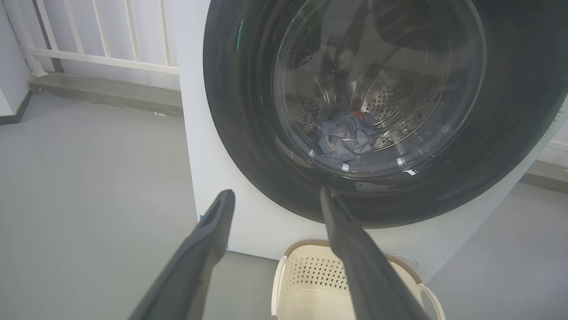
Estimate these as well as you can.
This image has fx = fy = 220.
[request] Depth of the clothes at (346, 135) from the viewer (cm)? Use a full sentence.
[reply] The depth of the clothes at (346, 135) is 45.8 centimetres.
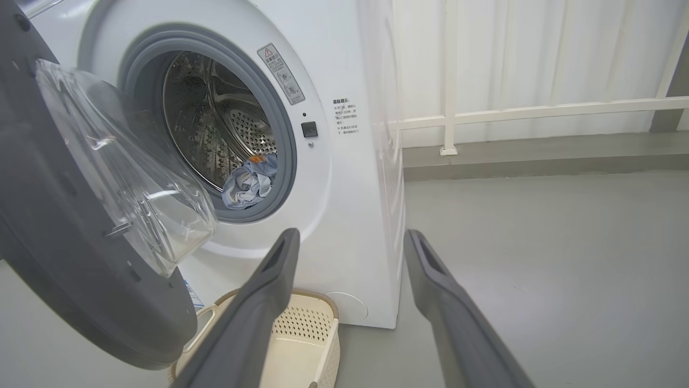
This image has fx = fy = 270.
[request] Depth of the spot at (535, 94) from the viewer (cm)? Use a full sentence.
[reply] The depth of the spot at (535, 94) is 109.3 centimetres.
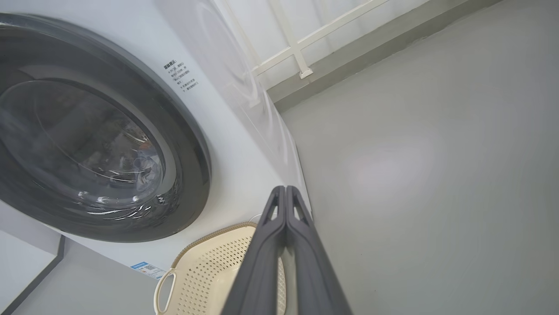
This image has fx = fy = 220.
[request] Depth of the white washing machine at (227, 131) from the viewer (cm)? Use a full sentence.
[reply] The depth of the white washing machine at (227, 131) is 39.3 centimetres.
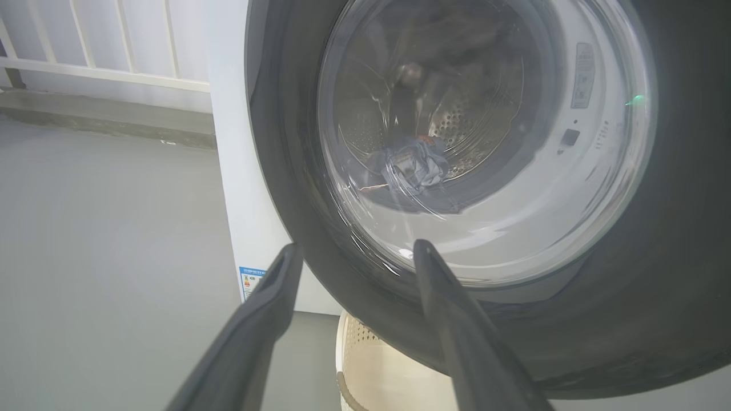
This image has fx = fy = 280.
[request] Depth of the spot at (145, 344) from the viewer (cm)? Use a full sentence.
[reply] The depth of the spot at (145, 344) is 51.4 centimetres.
